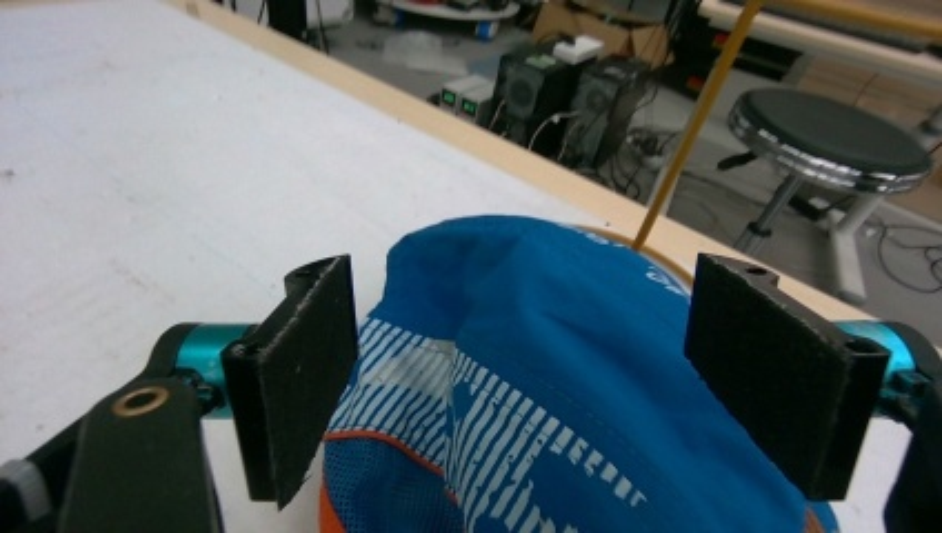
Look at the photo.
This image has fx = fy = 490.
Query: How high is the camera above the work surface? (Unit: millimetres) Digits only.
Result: 192
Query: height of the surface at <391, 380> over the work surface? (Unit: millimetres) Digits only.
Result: 42
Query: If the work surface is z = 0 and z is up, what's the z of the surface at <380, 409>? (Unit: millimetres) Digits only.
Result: 40
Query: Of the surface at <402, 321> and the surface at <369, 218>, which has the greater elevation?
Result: surface at <402, 321>
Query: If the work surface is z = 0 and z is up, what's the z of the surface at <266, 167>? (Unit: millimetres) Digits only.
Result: 0
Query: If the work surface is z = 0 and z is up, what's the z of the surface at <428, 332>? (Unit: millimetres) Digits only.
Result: 46
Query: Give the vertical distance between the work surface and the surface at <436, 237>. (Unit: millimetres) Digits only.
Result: 71
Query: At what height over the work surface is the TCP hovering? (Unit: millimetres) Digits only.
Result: 115
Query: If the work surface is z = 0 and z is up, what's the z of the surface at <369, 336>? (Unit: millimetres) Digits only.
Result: 43
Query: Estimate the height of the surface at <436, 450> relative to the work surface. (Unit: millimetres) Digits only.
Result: 37
